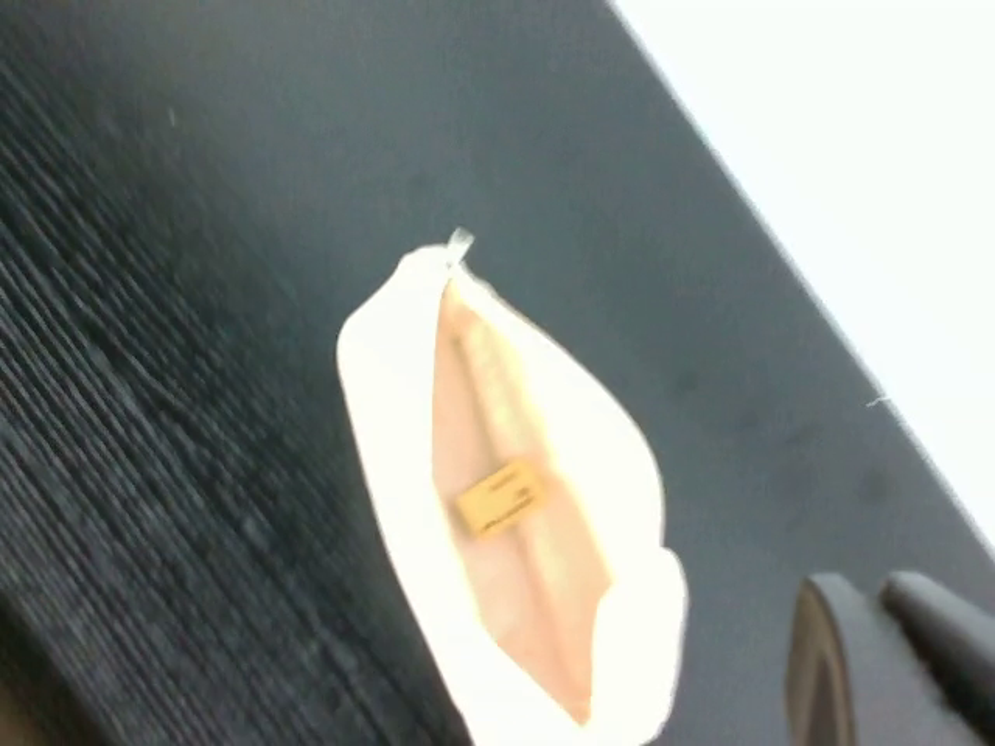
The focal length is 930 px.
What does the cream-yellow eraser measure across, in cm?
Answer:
2.3 centimetres
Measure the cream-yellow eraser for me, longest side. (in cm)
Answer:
3.9 centimetres
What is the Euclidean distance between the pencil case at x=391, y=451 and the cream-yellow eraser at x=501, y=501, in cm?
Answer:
7.2 centimetres
